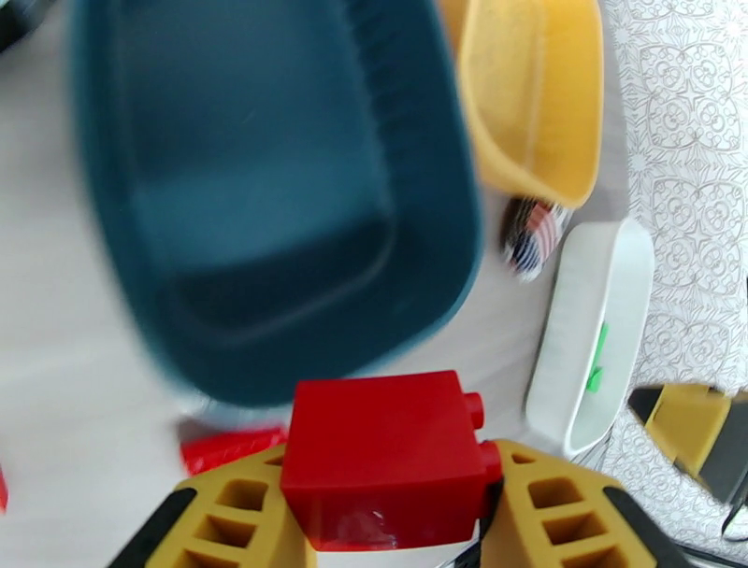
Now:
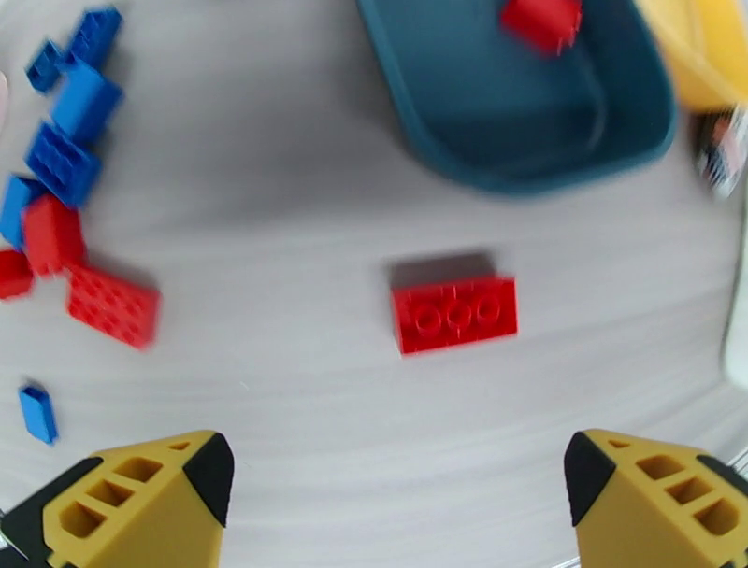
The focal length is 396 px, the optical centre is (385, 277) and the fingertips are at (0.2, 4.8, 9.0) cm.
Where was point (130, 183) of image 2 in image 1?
out of view
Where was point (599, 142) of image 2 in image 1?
[382, 271]
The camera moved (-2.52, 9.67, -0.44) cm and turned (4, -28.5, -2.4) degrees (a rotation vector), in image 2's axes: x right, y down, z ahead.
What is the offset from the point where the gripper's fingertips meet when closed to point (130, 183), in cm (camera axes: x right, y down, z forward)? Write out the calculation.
Match in image 1: out of view, so can't triangulate
Depth ≈ 18.6 cm
Right of the camera ≈ -14.8 cm
Down from the camera ≈ -5.4 cm
Offset = (right, down, depth) − fingertips = (-14.8, -5.4, 18.6) − (0.2, 4.8, 9.0) = (-15.0, -10.2, 9.6) cm
Would the fingertips close on that exact spot? no
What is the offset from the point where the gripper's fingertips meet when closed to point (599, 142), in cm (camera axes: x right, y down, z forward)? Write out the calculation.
Match in image 1: (382, 271)
Lens distortion: too large to triangulate
Depth ≈ 20.5 cm
Right of the camera ≈ 13.3 cm
Down from the camera ≈ -8.3 cm
Offset = (right, down, depth) − fingertips = (13.3, -8.3, 20.5) − (0.2, 4.8, 9.0) = (13.1, -13.1, 11.5) cm
Would the fingertips close on that exact spot? no
